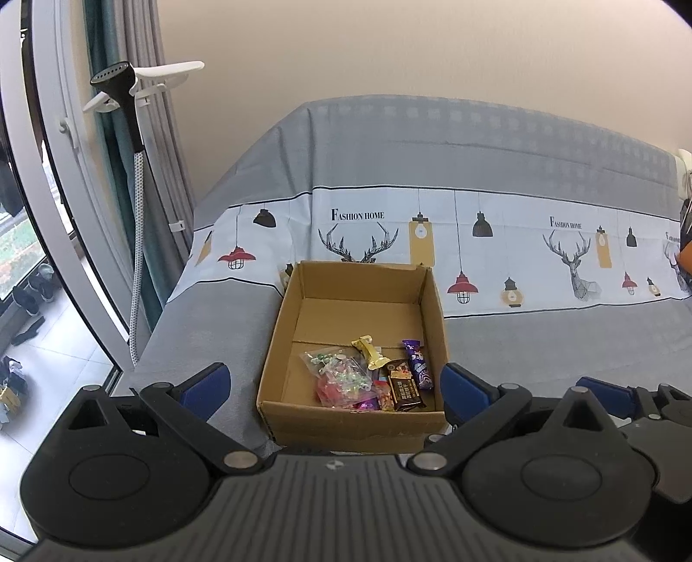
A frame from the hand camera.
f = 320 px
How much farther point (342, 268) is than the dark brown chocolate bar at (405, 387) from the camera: fourteen centimetres.
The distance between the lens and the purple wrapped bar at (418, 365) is fifty-six centimetres.
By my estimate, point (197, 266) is sixty-three centimetres from the camera.
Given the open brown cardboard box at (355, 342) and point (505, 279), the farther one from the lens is point (505, 279).
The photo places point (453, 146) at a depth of seventy-five centimetres.
